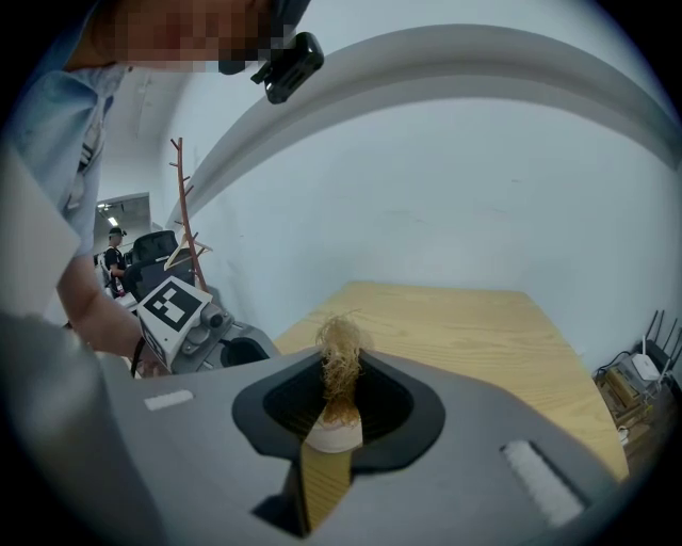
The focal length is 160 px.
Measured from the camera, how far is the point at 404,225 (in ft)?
1.543

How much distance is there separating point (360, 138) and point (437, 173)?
26.5 cm

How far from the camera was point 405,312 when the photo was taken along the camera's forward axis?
373mm

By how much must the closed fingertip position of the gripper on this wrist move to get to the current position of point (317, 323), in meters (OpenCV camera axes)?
(-0.054, 0.077, 0.268)

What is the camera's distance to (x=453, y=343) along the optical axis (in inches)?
9.91

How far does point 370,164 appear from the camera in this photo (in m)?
0.452

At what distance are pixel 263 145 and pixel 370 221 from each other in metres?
0.627

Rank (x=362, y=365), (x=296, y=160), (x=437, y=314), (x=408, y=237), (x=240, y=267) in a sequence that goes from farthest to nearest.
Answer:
1. (x=240, y=267)
2. (x=296, y=160)
3. (x=408, y=237)
4. (x=437, y=314)
5. (x=362, y=365)

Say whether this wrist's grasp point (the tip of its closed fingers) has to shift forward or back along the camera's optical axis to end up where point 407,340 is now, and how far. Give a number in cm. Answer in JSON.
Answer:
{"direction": "forward", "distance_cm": 17.7}

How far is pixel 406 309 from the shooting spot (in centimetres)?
38.5

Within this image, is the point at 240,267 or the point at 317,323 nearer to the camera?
the point at 317,323

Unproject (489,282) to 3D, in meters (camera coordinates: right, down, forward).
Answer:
(0.459, 0.038, 0.398)

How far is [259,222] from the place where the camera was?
751 millimetres

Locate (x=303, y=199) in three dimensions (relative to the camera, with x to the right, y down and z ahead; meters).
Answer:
(-0.156, -0.277, 0.599)

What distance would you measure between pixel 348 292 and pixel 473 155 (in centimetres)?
56.1

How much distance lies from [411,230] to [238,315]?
1.478m

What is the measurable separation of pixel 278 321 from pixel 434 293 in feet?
2.907

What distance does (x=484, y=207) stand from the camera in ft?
1.144

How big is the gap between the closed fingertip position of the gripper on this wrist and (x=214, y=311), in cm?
17.1

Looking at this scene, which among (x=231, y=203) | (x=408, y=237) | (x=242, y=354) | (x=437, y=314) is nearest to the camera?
(x=242, y=354)

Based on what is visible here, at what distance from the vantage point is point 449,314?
0.340 meters

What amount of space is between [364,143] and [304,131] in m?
0.263

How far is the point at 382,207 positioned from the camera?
1.582 feet

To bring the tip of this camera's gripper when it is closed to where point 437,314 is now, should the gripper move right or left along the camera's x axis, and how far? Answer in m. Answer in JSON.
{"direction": "right", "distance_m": 0.236}

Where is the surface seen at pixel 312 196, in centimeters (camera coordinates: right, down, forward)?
(-11.3, -27.8, 57.6)

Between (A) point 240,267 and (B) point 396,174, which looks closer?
(B) point 396,174

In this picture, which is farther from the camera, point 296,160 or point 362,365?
point 296,160
